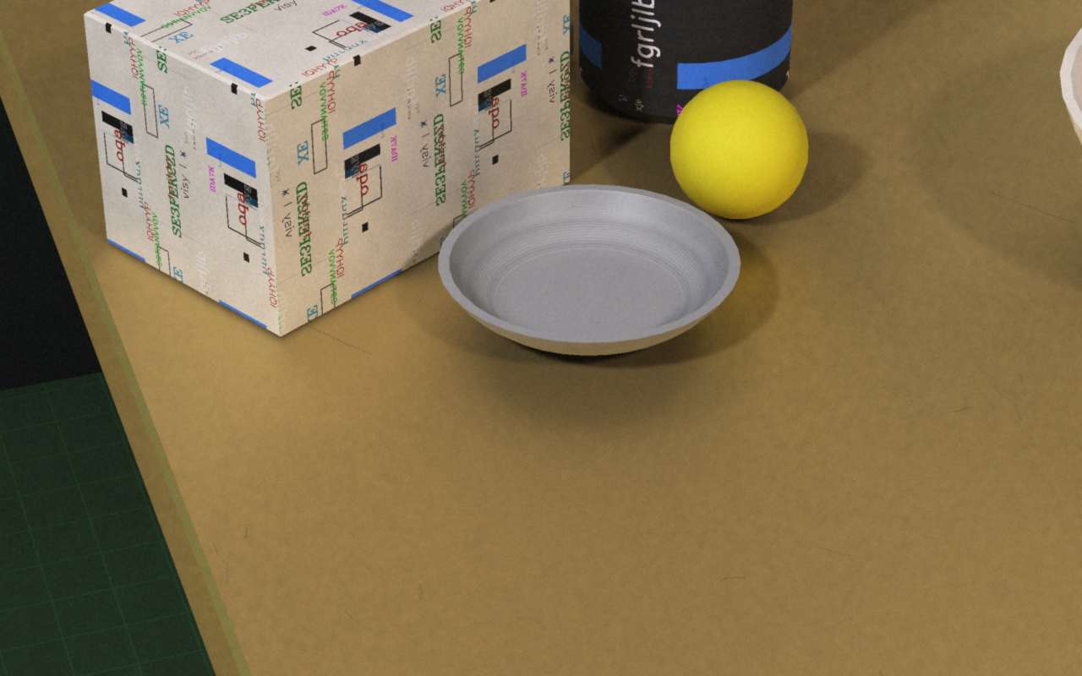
How far is the box at [318, 136] from where the picture was taken? Reply in plain English.
Answer:
About 75.2 cm.
How far is the bowl at [589, 268] from where the picture was taken? Reply in plain English.
Answer:
About 79.4 cm.
How far is the ball at [739, 149] from where the picture was taken? Reply in plain English.
Answer:
About 79.8 cm.
